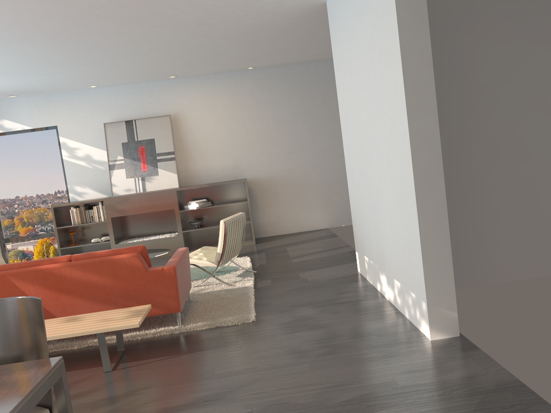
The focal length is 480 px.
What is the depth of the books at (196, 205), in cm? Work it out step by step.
Edge pixels: (184, 207), (212, 204)
Real size ≈ 50.7 cm
Size in the image = √((212 − 184)² + (207 − 204)²) = 28 px
Distance from the camera = focal length × real size / size in the image = 480 × 50.7 / 28 = 869.1 cm
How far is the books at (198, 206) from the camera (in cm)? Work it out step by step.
Edge pixels: (183, 208), (212, 204)
Real size ≈ 51.1 cm
Size in the image = √((212 − 183)² + (208 − 204)²) = 29 px
Distance from the camera = focal length × real size / size in the image = 480 × 51.1 / 29 = 845.8 cm
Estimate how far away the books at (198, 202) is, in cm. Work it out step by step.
Edge pixels: (187, 204), (207, 201)
Real size ≈ 36.2 cm
Size in the image = √((207 − 187)² + (204 − 201)²) = 20 px
Distance from the camera = focal length × real size / size in the image = 480 × 36.2 / 20 = 868.8 cm
